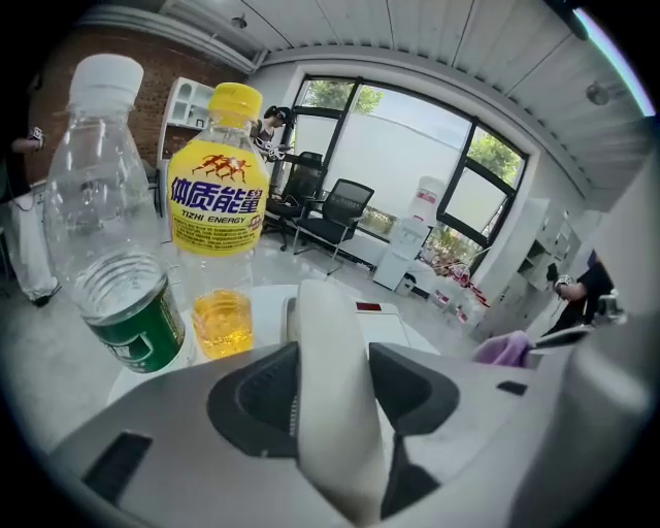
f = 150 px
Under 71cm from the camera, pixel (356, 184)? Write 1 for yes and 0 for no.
0
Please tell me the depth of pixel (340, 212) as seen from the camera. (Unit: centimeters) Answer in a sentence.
The camera sees pixel (340, 212) at a depth of 170.1cm.
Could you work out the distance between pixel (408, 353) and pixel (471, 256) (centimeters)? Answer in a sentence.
The segment joining pixel (408, 353) and pixel (471, 256) has a length of 265.9cm.
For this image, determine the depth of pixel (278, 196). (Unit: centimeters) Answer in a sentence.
The estimated depth of pixel (278, 196) from the camera is 242.9cm.
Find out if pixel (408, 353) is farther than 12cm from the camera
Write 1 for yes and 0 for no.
0
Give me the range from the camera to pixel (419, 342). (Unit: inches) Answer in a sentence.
The camera is separated from pixel (419, 342) by 10.5in.
